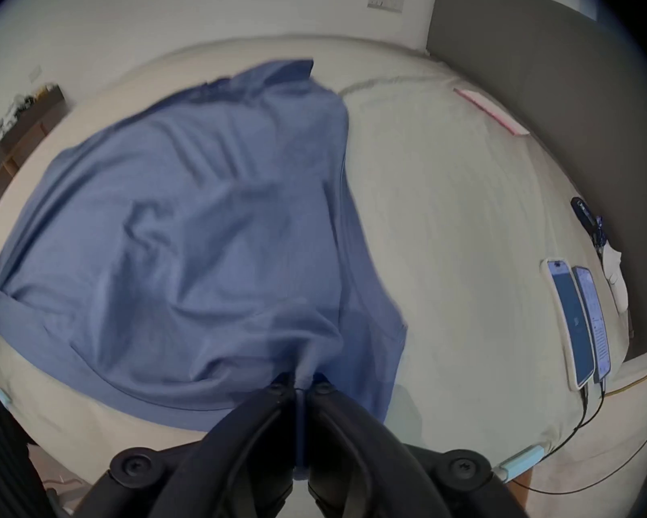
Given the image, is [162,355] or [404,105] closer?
[162,355]

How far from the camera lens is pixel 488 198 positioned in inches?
8.69

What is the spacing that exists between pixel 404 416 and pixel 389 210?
0.159 metres

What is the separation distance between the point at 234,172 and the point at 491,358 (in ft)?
0.884

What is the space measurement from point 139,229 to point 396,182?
0.802 ft

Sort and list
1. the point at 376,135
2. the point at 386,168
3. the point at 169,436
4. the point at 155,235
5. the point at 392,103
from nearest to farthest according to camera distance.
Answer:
the point at 169,436, the point at 155,235, the point at 386,168, the point at 376,135, the point at 392,103

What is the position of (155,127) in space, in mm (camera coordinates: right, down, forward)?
(-240, -203, 241)

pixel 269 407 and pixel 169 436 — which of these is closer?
pixel 269 407

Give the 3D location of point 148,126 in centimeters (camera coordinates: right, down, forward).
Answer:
(-25.9, -21.2, 24.4)

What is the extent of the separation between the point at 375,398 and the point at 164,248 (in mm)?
190

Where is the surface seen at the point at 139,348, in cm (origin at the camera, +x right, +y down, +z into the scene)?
(-13.3, 6.3, 12.1)

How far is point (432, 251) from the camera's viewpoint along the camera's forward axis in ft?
0.575

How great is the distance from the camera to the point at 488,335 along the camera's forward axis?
5.67 inches

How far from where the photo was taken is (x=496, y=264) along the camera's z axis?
0.176m

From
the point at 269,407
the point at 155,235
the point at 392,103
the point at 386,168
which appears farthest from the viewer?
the point at 392,103

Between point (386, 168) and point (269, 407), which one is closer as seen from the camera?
point (269, 407)

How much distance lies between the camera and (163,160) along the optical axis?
0.205 meters

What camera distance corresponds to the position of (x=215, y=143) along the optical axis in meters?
0.217

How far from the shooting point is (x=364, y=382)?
0.129 metres

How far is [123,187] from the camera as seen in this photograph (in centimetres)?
18.4

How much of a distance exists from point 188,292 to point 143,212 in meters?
0.106

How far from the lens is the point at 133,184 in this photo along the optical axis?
0.186m

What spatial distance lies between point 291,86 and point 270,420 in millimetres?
397
